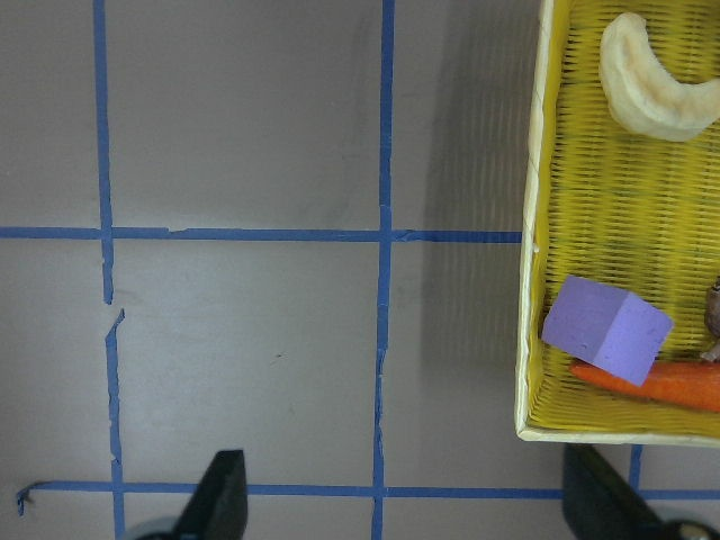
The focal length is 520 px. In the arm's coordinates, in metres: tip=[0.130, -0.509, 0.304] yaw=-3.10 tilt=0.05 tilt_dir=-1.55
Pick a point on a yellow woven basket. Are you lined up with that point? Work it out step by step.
Yellow woven basket: pixel (623, 205)
Where the gripper would land: (378, 316)
Error right in the image ≈ 0.210 m
Error up in the image ≈ 0.092 m
Image right, in the arm's axes = (cos(yaw), sin(yaw)) = (cos(-3.10), sin(-3.10)) = (-0.999, -0.042)
Image up, in the arm's axes = (-sin(yaw), cos(yaw)) = (0.042, -0.999)
Move = error right × image right + error up × image up = 0.210 × (-0.999, -0.042) + 0.092 × (0.042, -0.999) = (-0.206, -0.101) m
Goal = tip + move = (0.130, -0.509) + (-0.206, -0.101) = (-0.076, -0.610) m
Distance to move = √((-0.206)² + (-0.101)²) = 0.229 m
Lined up (within 0.02 m)? 0.229 ≥ 0.02, so no
